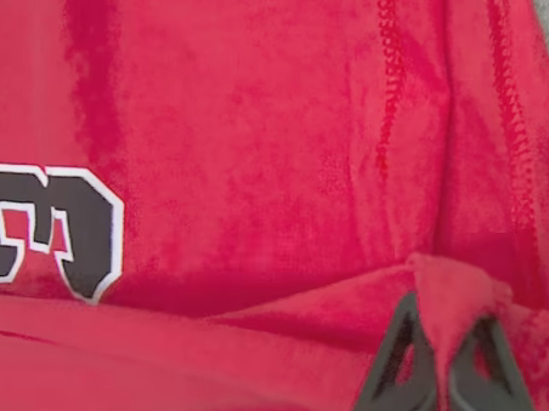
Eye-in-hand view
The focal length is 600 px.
**Question:** Say how much deeper the spot at pixel [1, 253] sits than the spot at pixel [485, 104]. In cm, please.
**Answer:** 8.1

**Question:** Is it more than 9 centimetres from the camera to the spot at pixel [230, 180]? Write 1 for yes and 0 for no.
**Answer:** 1

**Question:** Depth ordering question: the spot at pixel [265, 159] in front of the spot at pixel [98, 264] relative to the camera? Write 1 for yes and 0 for no.
**Answer:** 1

**Question:** How far is the spot at pixel [354, 118] to the spot at pixel [485, 104]? In cm, please.
**Answer:** 3.4

**Question:** Not the pixel distance, the real one: how far is the spot at pixel [265, 159] from the spot at pixel [98, 264]? In cm, please.
**Answer:** 6.1

**Question:** What's the range from the camera to the spot at pixel [91, 138]? In cm, please.
**Answer:** 19.4

**Question:** Depth estimate for the spot at pixel [354, 118], please. In cm, please.
**Answer:** 15.0

